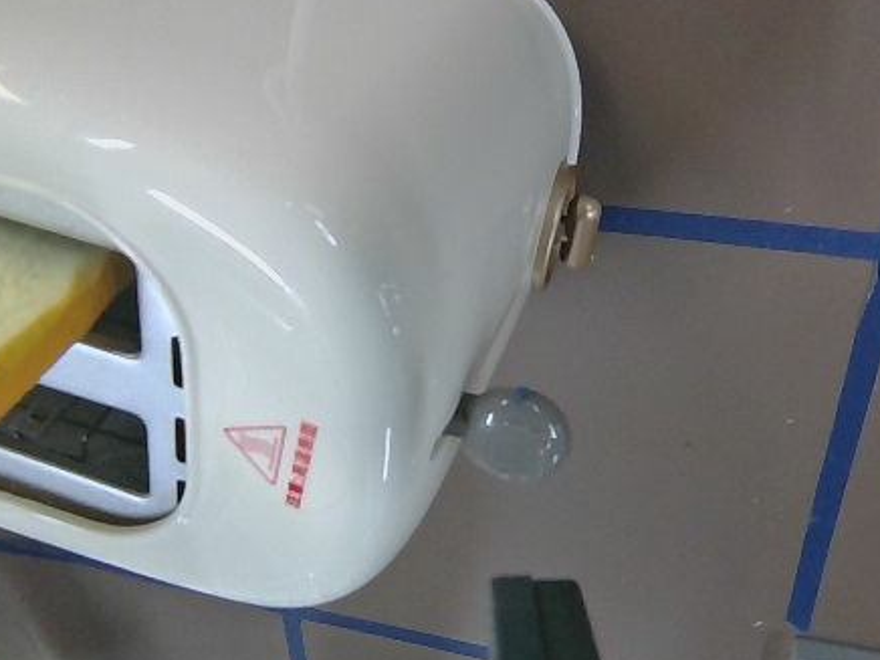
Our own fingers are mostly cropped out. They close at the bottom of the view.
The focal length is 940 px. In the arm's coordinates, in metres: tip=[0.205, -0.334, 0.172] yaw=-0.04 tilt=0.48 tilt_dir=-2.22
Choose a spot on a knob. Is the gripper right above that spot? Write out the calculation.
Knob: at (517, 428)
Spot straight below the gripper: (653, 212)
Offset right in the image ≈ -0.013 m
Offset up in the image ≈ 0.007 m (as if seen from straight overhead; perspective puts the point's pixel below the landing spot)
Image right, in the arm's axes = (cos(yaw), sin(yaw)) = (cos(-0.04), sin(-0.04)) = (0.999, -0.040)
Image up, in the arm's axes = (-sin(yaw), cos(yaw)) = (0.040, 0.999)
Move = offset right * image right + offset up * image up = -0.013 * (0.999, -0.040) + 0.007 * (0.040, 0.999) = (-0.013, 0.008) m
Target = tip + move = (0.205, -0.334) + (-0.013, 0.008) = (0.192, -0.326) m
Length of the move = sqrt((-0.013)^2 + 0.008^2) = 0.015 m
Lined up (within 0.02 m)? 0.015 < 0.02, so yes
